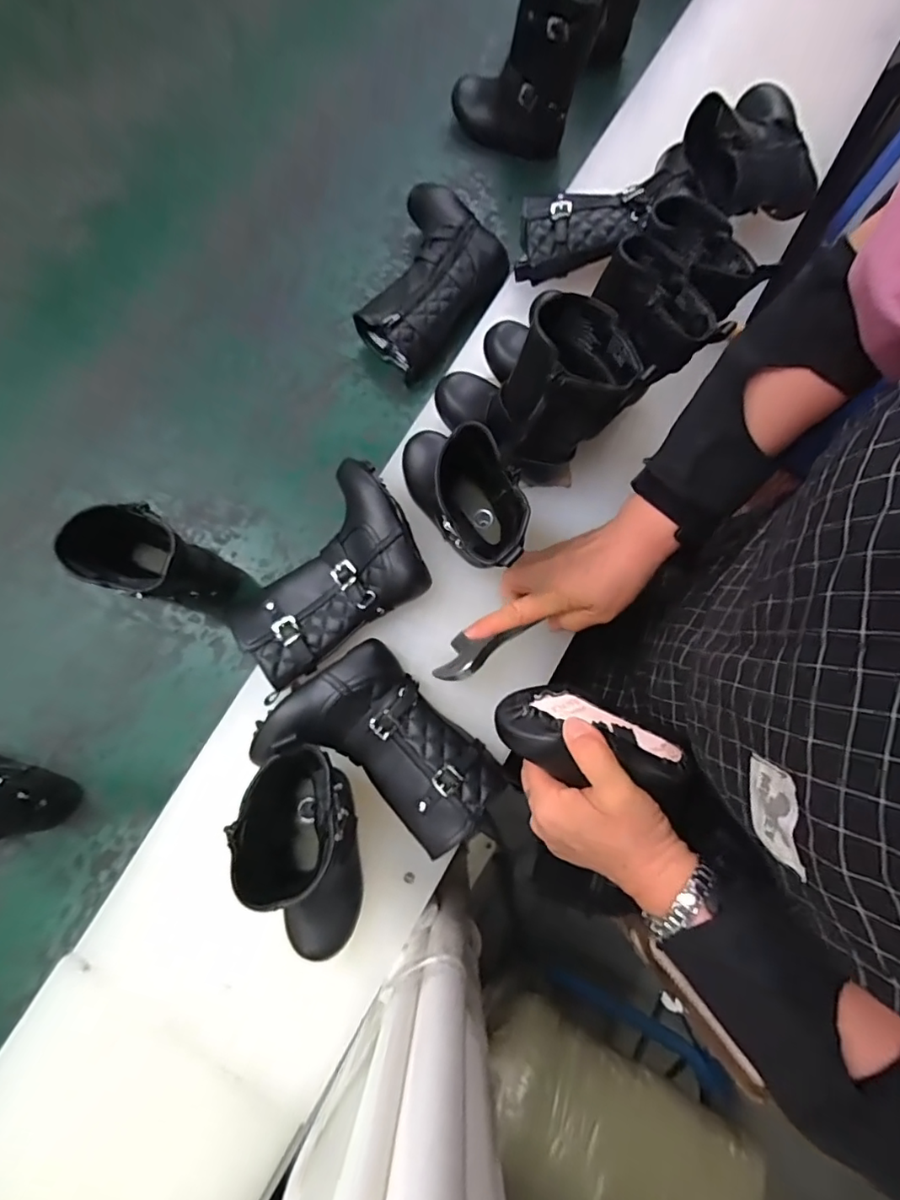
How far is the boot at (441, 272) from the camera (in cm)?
61.2
